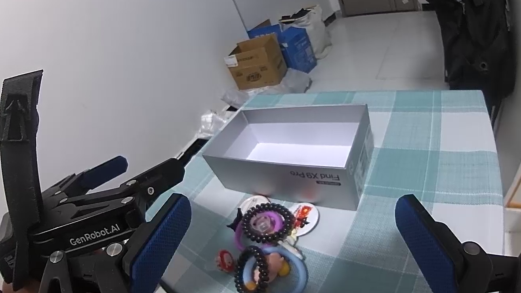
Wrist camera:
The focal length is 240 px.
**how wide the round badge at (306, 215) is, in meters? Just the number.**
0.024

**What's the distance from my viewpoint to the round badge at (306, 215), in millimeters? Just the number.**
232

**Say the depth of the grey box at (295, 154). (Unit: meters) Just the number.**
0.324

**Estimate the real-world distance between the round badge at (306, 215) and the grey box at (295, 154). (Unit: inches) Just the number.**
4.2

